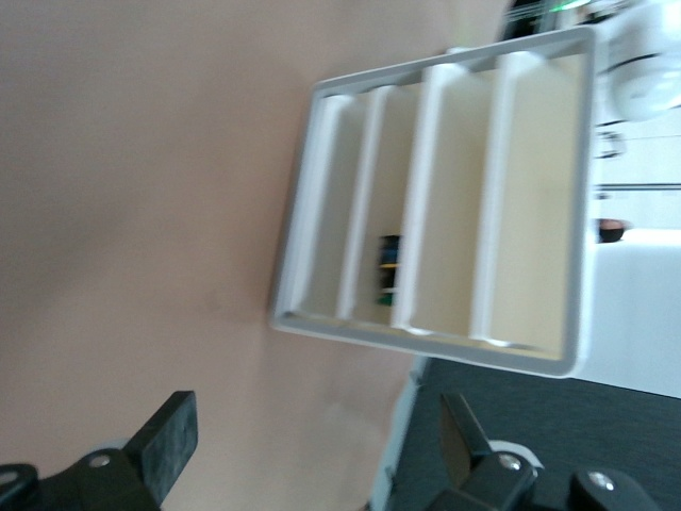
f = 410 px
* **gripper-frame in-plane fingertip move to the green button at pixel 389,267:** Right by 6.1 centimeters, up by 2.8 centimeters
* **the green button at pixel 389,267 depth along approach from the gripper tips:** 29.6 centimeters
